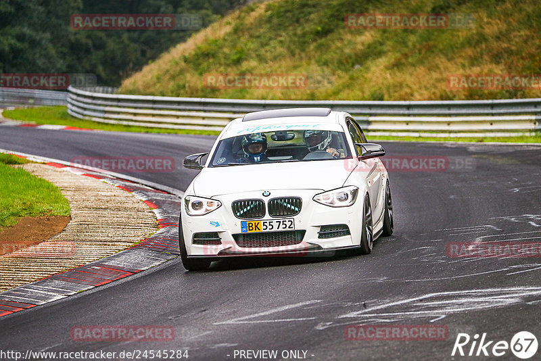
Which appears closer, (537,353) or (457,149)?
(537,353)

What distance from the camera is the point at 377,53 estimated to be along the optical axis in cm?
6975

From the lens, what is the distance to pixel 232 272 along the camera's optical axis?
1727 centimetres

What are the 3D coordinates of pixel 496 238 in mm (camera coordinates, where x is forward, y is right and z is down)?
(19078, 2642, 677)

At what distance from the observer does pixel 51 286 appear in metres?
17.0

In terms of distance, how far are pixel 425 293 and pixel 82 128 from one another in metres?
44.4

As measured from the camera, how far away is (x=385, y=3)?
262 ft

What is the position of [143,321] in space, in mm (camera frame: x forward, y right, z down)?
(13523, -1053, 1171)

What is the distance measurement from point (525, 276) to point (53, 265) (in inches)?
241

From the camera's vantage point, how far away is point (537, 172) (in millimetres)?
30562

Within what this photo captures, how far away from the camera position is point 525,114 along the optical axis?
146 feet

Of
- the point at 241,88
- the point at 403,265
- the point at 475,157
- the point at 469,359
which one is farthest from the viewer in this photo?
the point at 241,88

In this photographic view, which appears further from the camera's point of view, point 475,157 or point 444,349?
point 475,157

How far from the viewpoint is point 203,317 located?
13484mm

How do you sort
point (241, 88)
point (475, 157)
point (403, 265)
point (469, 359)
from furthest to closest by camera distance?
point (241, 88) > point (475, 157) > point (403, 265) > point (469, 359)

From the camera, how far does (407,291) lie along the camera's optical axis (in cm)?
1419

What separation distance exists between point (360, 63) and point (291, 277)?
176 feet

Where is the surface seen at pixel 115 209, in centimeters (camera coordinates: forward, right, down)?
(2553, -242, 46)

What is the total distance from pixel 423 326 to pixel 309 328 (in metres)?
0.89

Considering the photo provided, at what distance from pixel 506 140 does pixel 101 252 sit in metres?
25.3

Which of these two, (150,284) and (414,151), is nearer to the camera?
(150,284)

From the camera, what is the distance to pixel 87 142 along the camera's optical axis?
45.9m

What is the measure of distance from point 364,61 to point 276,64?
24.0 feet
